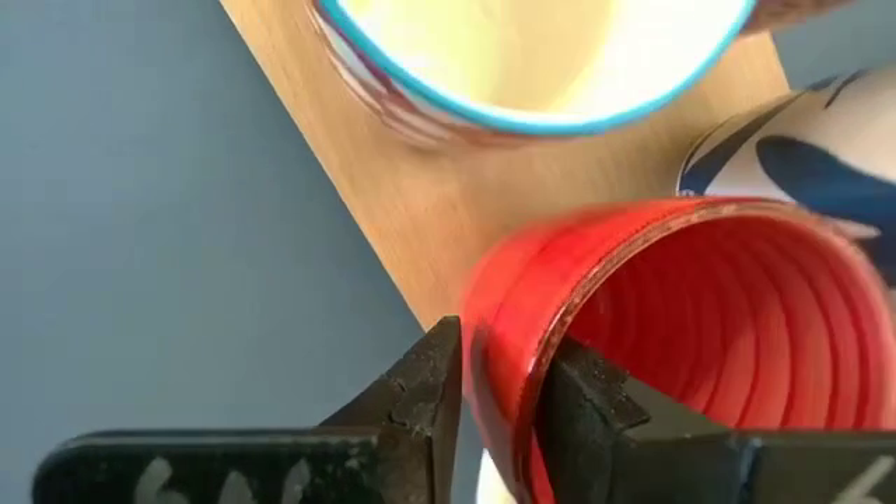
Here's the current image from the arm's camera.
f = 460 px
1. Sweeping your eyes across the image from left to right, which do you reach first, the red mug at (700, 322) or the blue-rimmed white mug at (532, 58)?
The blue-rimmed white mug.
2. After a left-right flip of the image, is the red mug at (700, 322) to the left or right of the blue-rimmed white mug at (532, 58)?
Left.
